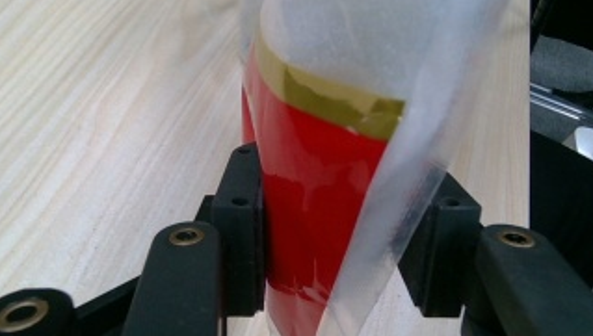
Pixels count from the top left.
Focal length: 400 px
point (590, 177) distance from the red-printed pouch at (326, 168) (centimeters) = 39.2
point (590, 177) distance from lens (centimeters) = 36.8
proximity winner point (123, 101) vs point (302, 186) = point (302, 186)
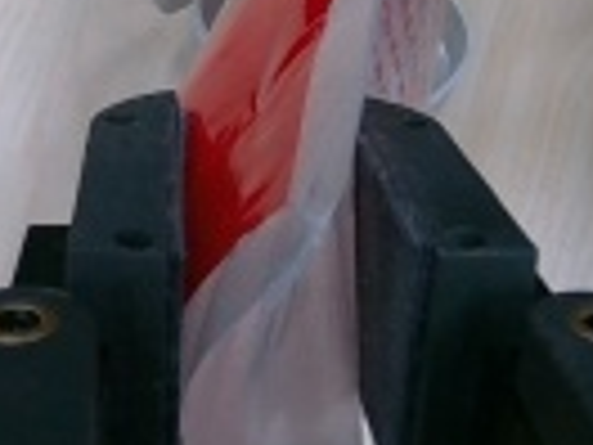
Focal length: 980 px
point (563, 132) distance from point (325, 348) (centimeters) = 33.1
point (11, 60) distance from lens (centimeters) = 38.0
proximity winner point (69, 384) vs point (563, 132) = point (69, 384)
